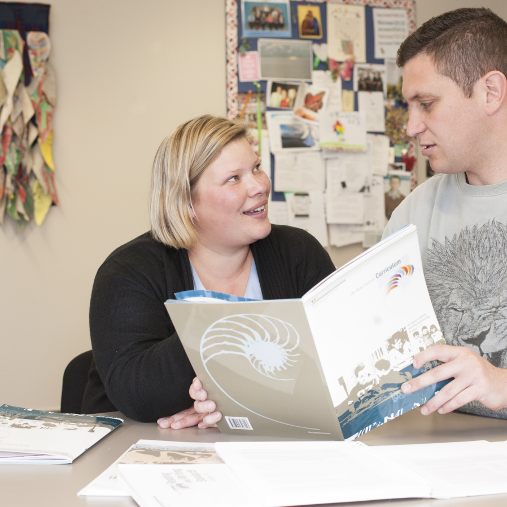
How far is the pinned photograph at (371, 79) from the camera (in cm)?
348.0
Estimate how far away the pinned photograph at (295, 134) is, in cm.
335.5
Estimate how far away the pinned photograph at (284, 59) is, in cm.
333.2
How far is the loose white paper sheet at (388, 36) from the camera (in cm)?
349.2
